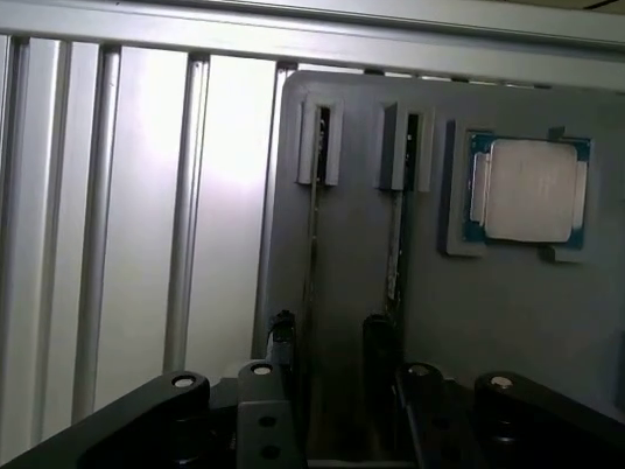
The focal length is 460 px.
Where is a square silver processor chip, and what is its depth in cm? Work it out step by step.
Pixel: (528, 186)
Endpoints: (471, 186), (584, 195)
Size in pixels = √((584 - 471)² + (195 - 186)²) = 113 px
Physical size ≈ 4.8 cm
Distance from the camera = focal length × physical size / size in pixels = 460 × 4.8 / 113 = 19.5 cm
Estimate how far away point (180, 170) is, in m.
0.208
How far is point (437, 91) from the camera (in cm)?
19.9
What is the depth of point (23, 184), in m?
0.203
